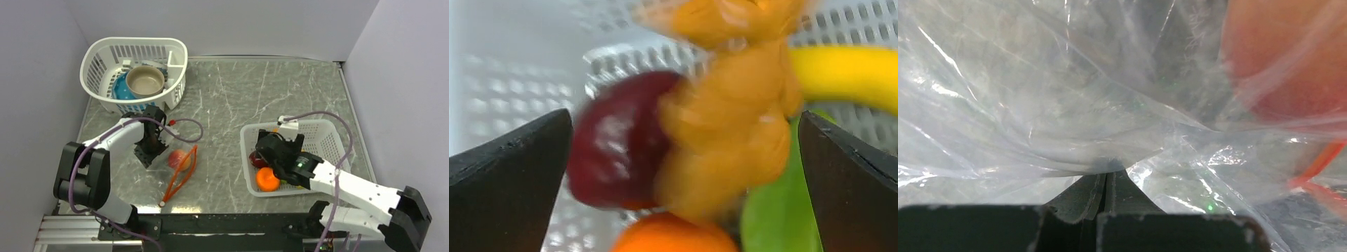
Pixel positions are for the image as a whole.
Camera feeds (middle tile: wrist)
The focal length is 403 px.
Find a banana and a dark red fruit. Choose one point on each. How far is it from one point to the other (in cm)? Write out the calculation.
Banana: at (884, 91), depth ~ 22.8 cm
Dark red fruit: at (618, 147), depth ~ 19.8 cm
Difference across the image ~ 14.8 cm
Depth difference = 22.8 - 19.8 = 3.0 cm
Total distance = sqrt(difference across the image**2 + depth difference**2) = sqrt(14.8**2 + 3.0**2) = 15.1 cm
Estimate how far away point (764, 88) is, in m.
0.156
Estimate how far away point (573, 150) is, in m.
0.203
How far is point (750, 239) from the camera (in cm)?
21.0
